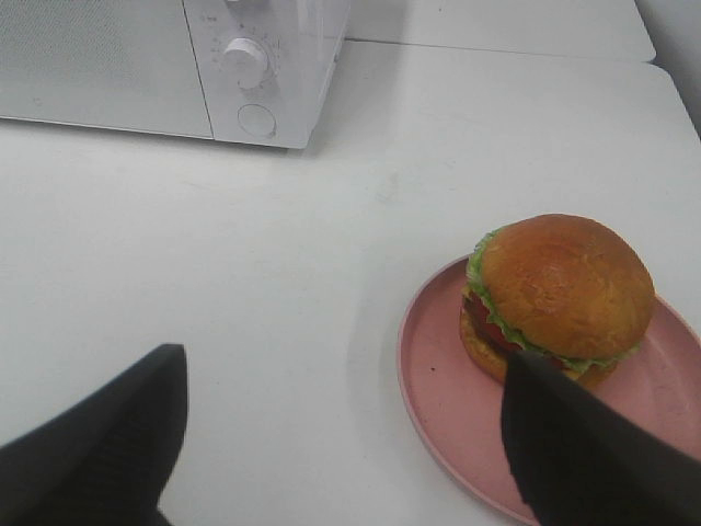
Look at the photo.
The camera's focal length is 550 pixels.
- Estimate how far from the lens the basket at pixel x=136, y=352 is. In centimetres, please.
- The camera can't see the basket from here.
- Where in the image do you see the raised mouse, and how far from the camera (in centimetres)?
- I can't find the raised mouse in this picture.
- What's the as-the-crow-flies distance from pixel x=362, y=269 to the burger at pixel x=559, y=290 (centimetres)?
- 18.2 cm
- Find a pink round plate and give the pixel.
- x=445, y=377
